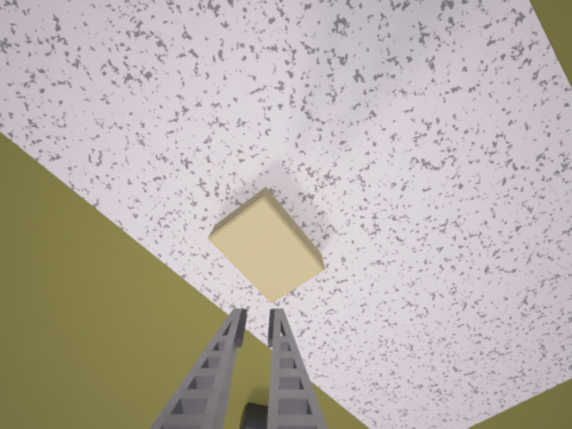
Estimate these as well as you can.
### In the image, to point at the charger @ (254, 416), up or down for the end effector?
That's a move down.

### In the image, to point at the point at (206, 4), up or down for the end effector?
That's a move up.

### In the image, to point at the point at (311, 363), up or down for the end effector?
That's a move down.

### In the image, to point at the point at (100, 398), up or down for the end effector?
That's a move down.

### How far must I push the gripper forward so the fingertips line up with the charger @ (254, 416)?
I'd say 61 mm.

